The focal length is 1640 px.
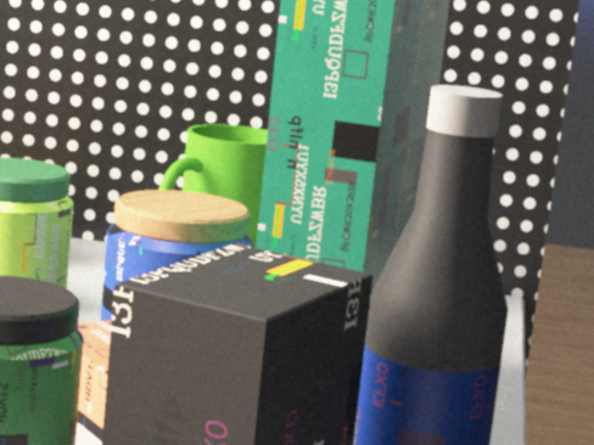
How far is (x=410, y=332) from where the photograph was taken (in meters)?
0.696

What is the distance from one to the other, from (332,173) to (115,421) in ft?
0.868

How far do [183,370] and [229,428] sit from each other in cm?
2.8

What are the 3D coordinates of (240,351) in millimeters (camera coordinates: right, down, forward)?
(-21, 47, 595)

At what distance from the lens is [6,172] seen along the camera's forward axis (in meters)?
1.017

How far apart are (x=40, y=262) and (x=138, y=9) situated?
335mm

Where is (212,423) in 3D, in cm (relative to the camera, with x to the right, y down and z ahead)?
(-3.1, 7.4, 60.5)

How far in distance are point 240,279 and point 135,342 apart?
0.168 ft

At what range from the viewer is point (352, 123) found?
2.773 ft

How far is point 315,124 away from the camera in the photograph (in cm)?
85.0

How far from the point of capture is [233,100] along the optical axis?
1292 mm

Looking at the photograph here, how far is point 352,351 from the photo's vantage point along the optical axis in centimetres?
66.6

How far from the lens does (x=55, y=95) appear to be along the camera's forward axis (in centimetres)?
131.0

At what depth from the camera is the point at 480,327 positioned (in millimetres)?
696

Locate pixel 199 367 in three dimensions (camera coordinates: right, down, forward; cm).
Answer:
(-3.6, 5.4, 60.4)

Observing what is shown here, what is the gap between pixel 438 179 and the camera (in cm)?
69.6
